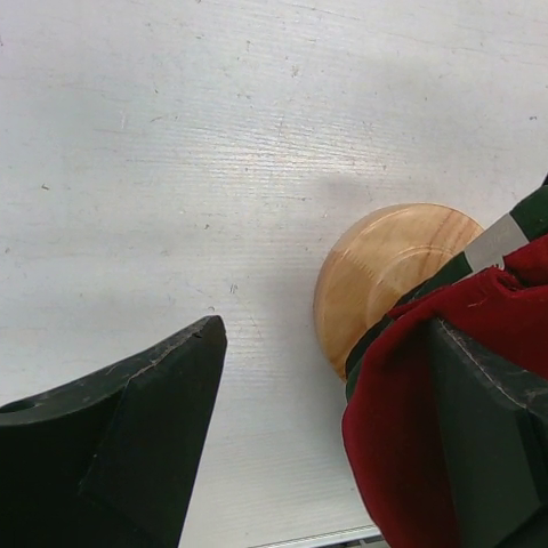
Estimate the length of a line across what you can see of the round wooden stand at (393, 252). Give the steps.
Physical size: about 12.7 cm
Edge pixels: (317, 335), (438, 205)
Apparent size = sqrt((438 - 317)^2 + (335 - 205)^2) = 178 px
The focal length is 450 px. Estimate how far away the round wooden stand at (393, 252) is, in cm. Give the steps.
Distance from the camera = focal length * physical size / apparent size = 450 * 12.7 / 178 = 32.1 cm
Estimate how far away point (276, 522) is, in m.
0.346
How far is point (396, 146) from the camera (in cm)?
32.6
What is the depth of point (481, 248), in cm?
15.5
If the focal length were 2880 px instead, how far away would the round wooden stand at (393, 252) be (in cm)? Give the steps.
Distance from the camera = focal length * physical size / apparent size = 2880 * 12.7 / 178 = 205.5 cm
